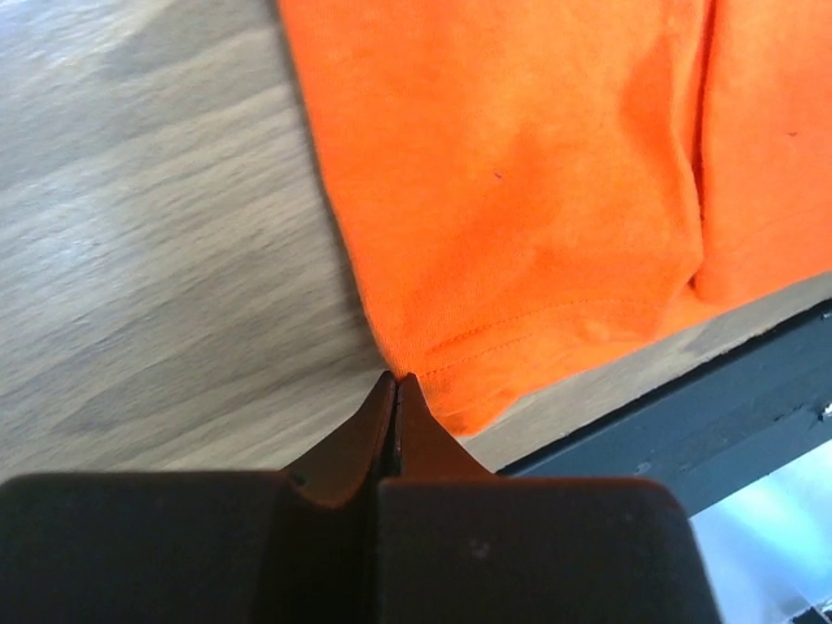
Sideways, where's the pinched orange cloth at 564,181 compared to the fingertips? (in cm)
right 4.7
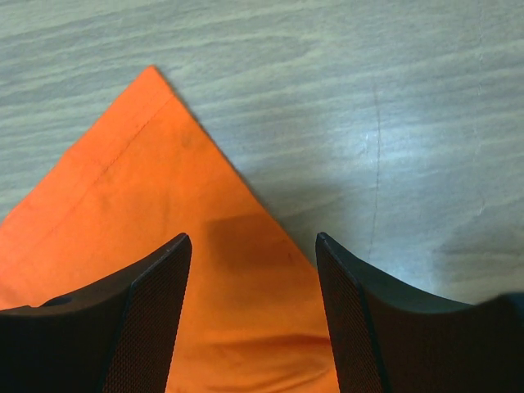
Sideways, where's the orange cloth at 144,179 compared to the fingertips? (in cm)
left 5.6
